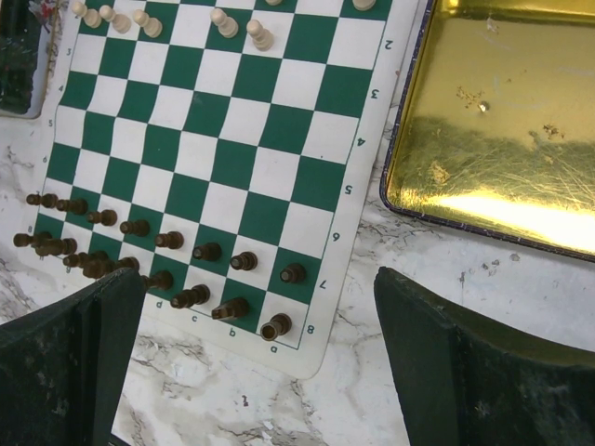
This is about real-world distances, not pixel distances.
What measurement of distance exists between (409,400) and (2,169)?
0.472m

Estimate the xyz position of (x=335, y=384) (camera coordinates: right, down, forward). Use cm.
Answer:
(2.8, 12.3, 30.9)

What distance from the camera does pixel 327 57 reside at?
1.036 feet

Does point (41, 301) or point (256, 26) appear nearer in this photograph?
point (256, 26)

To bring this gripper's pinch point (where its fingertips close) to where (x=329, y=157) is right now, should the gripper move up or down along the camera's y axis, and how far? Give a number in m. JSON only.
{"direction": "up", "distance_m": 0.070}

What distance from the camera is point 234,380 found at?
332mm

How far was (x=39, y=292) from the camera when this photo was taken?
394mm

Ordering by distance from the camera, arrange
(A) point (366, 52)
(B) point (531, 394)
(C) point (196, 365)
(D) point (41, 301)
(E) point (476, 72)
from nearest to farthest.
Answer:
(B) point (531, 394)
(E) point (476, 72)
(A) point (366, 52)
(C) point (196, 365)
(D) point (41, 301)

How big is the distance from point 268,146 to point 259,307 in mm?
131

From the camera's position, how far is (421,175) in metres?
0.292

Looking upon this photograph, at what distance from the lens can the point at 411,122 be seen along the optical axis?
294 millimetres

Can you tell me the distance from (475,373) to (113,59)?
0.406 meters

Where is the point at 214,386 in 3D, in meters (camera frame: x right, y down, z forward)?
(-0.071, 0.140, 0.337)

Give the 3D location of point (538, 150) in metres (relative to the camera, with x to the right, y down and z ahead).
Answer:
(0.157, -0.047, 0.272)

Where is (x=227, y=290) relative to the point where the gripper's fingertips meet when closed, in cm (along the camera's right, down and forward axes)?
(-4.4, 3.7, 18.6)

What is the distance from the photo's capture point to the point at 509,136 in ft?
0.909

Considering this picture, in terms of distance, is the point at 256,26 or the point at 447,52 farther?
the point at 256,26

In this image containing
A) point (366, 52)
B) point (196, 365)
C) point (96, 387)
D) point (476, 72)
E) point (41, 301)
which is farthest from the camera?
point (41, 301)

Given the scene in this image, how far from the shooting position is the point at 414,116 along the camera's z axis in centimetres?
29.3

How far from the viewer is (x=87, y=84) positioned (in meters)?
0.381

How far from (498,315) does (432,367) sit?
0.694 ft

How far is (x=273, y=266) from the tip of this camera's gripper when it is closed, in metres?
0.176

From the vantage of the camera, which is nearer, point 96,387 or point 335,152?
point 96,387

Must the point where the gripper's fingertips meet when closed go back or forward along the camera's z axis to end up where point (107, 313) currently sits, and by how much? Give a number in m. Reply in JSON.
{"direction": "back", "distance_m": 0.035}

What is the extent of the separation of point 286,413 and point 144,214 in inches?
8.27

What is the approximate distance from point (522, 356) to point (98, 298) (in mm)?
101

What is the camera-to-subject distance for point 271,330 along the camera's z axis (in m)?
0.308
